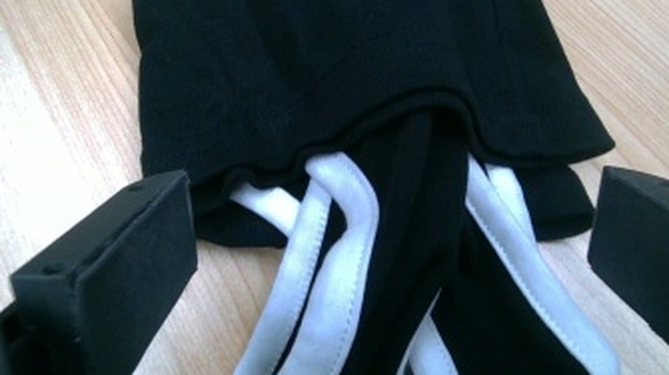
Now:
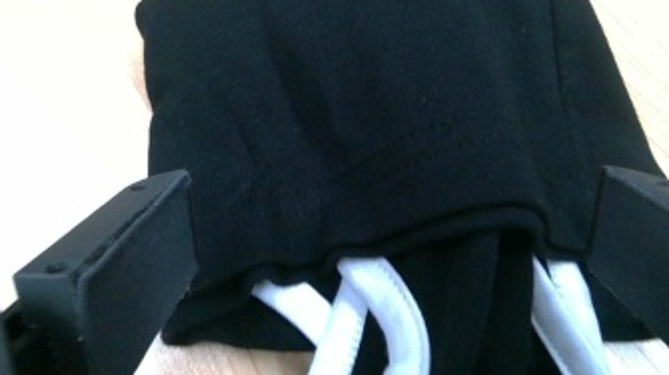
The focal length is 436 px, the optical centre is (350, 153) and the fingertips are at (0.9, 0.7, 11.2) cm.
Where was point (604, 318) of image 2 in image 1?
[536, 218]
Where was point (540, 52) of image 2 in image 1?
out of view
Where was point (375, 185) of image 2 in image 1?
[333, 92]
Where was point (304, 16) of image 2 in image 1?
out of view
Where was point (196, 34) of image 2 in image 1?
out of view
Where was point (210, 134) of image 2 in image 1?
[193, 67]
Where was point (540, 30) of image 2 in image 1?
out of view
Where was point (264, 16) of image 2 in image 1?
out of view
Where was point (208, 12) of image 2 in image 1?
out of view
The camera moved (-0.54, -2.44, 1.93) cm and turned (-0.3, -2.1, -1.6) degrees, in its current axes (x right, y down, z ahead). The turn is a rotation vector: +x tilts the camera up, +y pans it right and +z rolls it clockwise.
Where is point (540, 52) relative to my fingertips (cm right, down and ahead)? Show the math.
Same point in image 1: out of view, so can't triangulate
Depth by eye ≈ 12.6 cm
Right of the camera = (x - centre x) * depth / focal length = (540 - 350) * 12.6 / 436 = 5.5 cm
Down from the camera = (y - centre y) * depth / focal length = (52 - 153) * 12.6 / 436 = -2.9 cm
Offset = (right, down, depth) - fingertips = (5.5, -2.9, 12.6) - (0.9, 0.7, 11.2) = (4.6, -3.6, 1.4) cm
Between the fingers? no
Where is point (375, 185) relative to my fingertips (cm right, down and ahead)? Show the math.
Same point in image 1: (333, 92)
Lens distortion: small
Corrected for the turn = (333, 92) rotated by (0.3, 2.1, 1.6) degrees = (351, 89)
Shift in y = 89 - 185 = -96 px
Pixels from centre = 89 - 153 = -64 px
Depth = (focal length * move down - pixels from centre * move ahead) / shift = (436 * (-2.44) - (-64) * 1.93) / (-96) = (-1063.84 - (-123.52)) / (-96) = -940.32 / (-96) = 9.8 cm
Right of the camera = (x - centre x) * depth / focal length = (375 - 350) * 9.8 / 436 = 0.6 cm
Down from the camera = (y - centre y) * depth / focal length = (185 - 153) * 9.8 / 436 = 0.7 cm
Offset = (right, down, depth) - fingertips = (0.6, 0.7, 9.8) - (0.9, 0.7, 11.2) = (-0.3, 0.0, -1.4) cm
Between the fingers? yes
